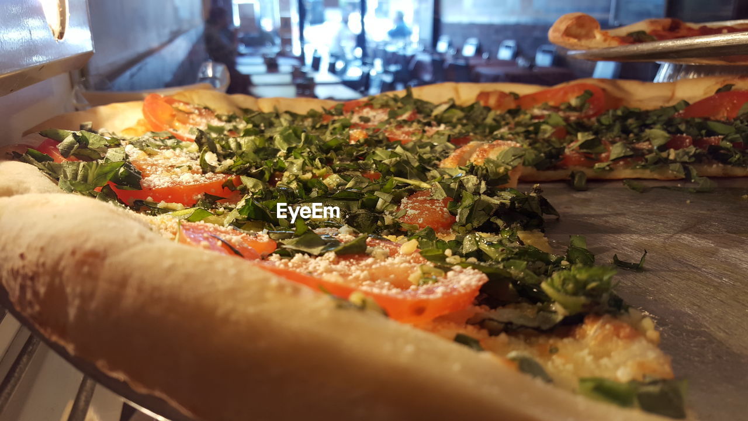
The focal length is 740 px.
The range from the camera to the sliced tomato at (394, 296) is 20.6 centimetres.
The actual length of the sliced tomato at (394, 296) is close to 6.0 centimetres.
